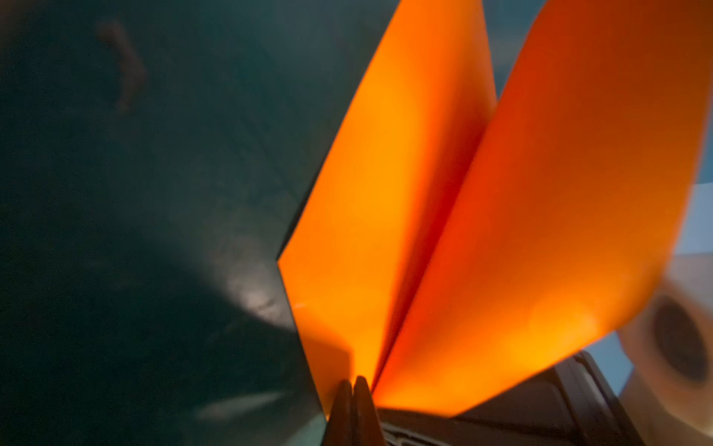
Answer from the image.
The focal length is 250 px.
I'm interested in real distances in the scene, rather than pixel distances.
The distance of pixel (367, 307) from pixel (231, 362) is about 0.04 meters.
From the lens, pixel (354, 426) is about 0.07 meters away.
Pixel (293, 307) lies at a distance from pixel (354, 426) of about 0.04 meters.
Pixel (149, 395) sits 0.05 meters from the camera.
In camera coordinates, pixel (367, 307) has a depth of 0.09 meters.
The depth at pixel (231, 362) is 0.06 meters.
